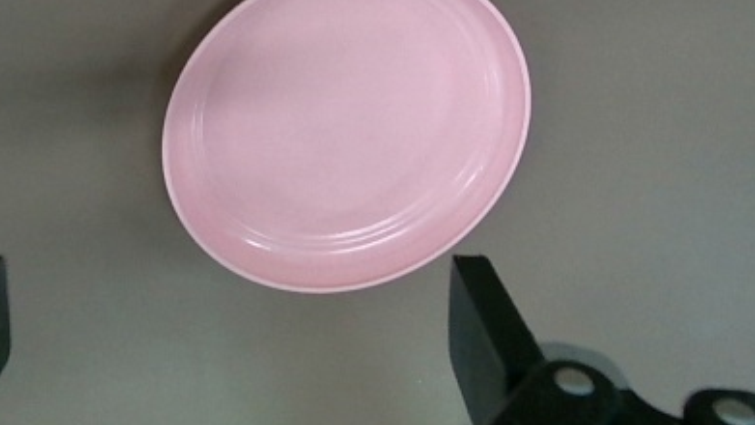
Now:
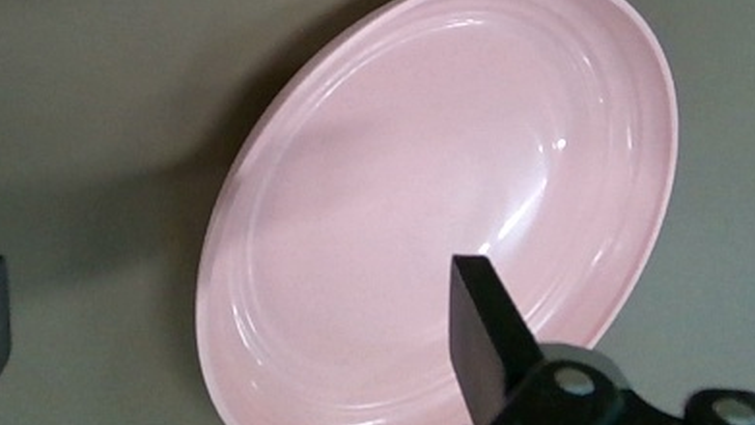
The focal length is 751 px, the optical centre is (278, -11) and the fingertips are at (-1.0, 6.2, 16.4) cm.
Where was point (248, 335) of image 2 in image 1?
[204, 180]
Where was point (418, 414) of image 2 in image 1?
[334, 257]
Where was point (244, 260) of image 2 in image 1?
[198, 126]
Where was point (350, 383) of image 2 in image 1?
[285, 226]
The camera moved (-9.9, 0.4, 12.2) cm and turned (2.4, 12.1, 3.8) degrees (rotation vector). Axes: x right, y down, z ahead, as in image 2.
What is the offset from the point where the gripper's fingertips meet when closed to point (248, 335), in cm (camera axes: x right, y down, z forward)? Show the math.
In image 1: (204, 180)
Lens distortion: small
With the camera's turn undone = (204, 180) rotated by (-2.4, -12.1, -3.8) degrees = (51, 233)
Parallax in x = 51 - 248 = -197 px
Pixels from centre = 51 - 278 = -227 px
Depth = (focal length × move right - pixels from centre × move ahead) / parallax = (751 × (-9.9) - (-227) × 12.2) / (-197) = (-7434.9 - (-2769.4)) / (-197) = -4665.5 / (-197) = 23.7 cm
Right of the camera = (x - centre x) × depth / focal length = (248 - 278) × 23.7 / 751 = -0.9 cm
Down from the camera = (y - centre y) × depth / focal length = (335 - (-11)) × 23.7 / 751 = 10.9 cm
Offset = (right, down, depth) - fingertips = (-0.9, 10.9, 23.7) - (-1.0, 6.2, 16.4) = (0.1, 4.7, 7.3) cm
Is that point where the fingertips would close? no
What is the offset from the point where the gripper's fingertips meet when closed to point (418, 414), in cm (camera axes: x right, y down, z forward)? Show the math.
In image 1: (334, 257)
Lens distortion: small
With the camera's turn undone = (334, 257) rotated by (-2.4, -12.1, -3.8) degrees = (194, 295)
Parallax in x = 194 - 418 = -224 px
Pixels from centre = 194 - 278 = -84 px
Depth = (focal length × move right - pixels from centre × move ahead) / parallax = (751 × (-9.9) - (-84) × 12.2) / (-224) = (-7434.9 - (-1024.8)) / (-224) = -6410.1 / (-224) = 28.6 cm
Right of the camera ≈ 5.4 cm
Down from the camera ≈ 16.4 cm
Offset = (right, down, depth) - fingertips = (5.4, 16.4, 28.6) - (-1.0, 6.2, 16.4) = (6.4, 10.2, 12.2) cm
Is that point where the fingertips would close? no
